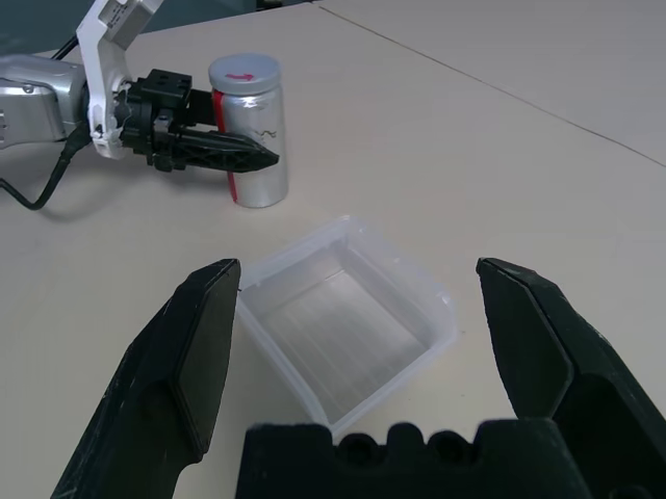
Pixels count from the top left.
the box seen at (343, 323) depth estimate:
28.6 cm
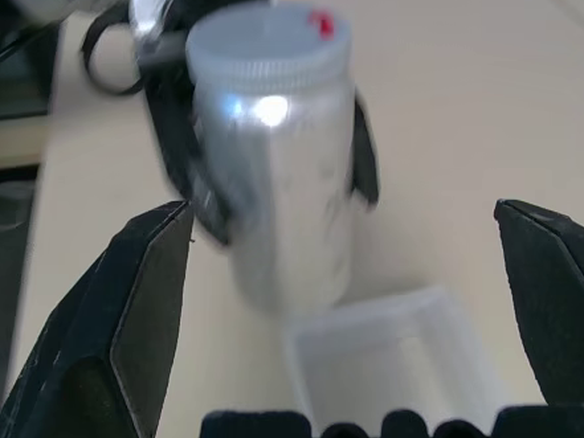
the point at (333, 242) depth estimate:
20.5 cm
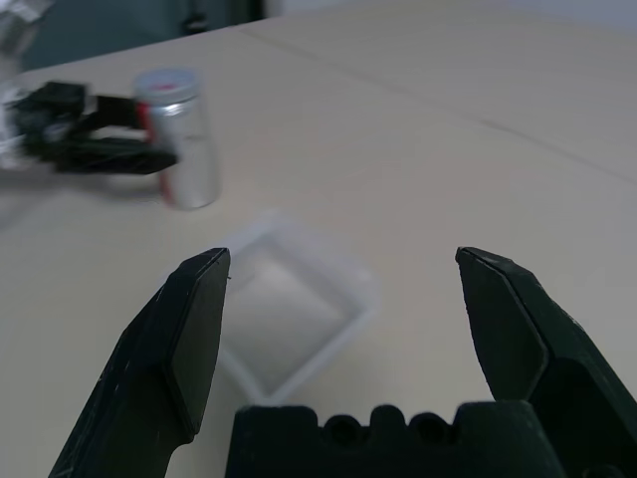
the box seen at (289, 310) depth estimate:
29.0 cm
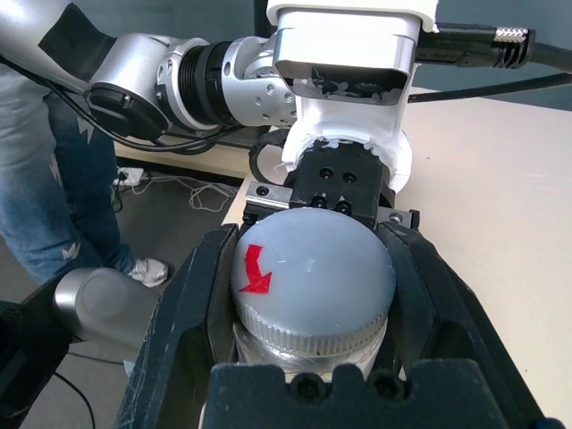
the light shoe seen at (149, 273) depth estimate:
120.4 cm
